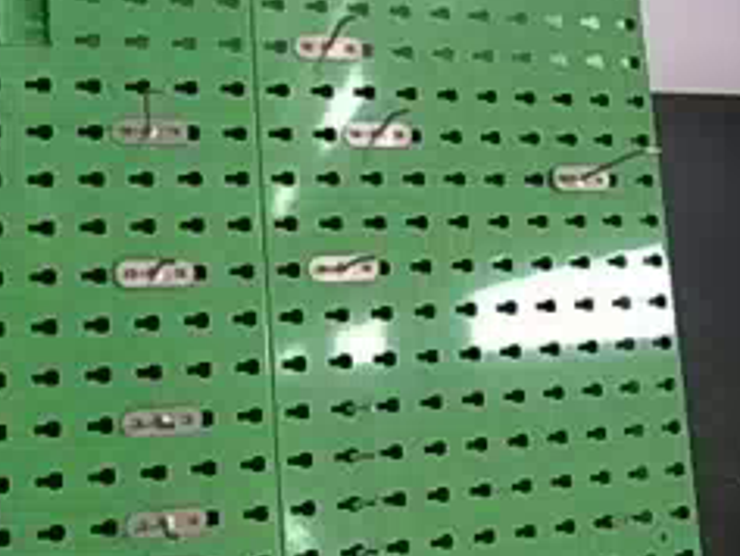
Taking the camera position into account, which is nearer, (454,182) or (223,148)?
(223,148)

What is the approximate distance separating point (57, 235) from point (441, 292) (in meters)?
0.46

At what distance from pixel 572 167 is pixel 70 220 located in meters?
0.64

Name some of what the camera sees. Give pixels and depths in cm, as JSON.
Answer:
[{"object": "green pegboard", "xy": [466, 454], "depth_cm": 83.3}]

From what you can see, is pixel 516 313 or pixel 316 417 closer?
pixel 316 417

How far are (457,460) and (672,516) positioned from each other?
310 millimetres

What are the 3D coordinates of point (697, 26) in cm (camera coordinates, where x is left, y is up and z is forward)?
(-52.9, 40.9, 119.6)

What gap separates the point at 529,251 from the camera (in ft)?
2.96

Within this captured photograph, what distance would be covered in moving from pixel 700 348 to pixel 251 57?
0.76 metres

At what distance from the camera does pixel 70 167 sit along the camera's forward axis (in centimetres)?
73.5

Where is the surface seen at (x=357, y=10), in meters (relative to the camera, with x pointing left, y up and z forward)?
(0.019, 0.338, 0.879)

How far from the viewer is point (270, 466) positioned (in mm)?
756

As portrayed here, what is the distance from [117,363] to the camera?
2.358 feet

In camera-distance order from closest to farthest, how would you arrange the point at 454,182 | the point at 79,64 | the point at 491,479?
the point at 79,64, the point at 491,479, the point at 454,182

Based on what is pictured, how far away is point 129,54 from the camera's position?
0.78 m

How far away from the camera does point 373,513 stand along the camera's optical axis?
0.79 metres

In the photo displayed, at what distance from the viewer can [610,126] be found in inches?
38.20

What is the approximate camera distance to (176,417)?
73.0 centimetres
